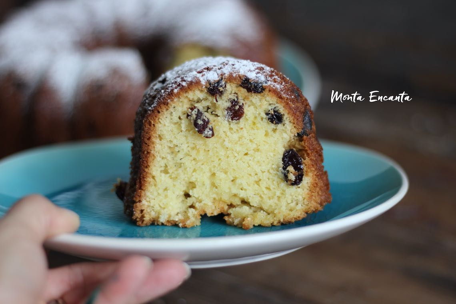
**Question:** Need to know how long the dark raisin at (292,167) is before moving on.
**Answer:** Approximately 1.6 centimeters.

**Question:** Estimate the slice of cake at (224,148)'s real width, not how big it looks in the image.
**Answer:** I'd put it at 8.0 centimeters.

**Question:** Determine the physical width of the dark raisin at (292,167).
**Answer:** I'd estimate 0.9 centimeters.

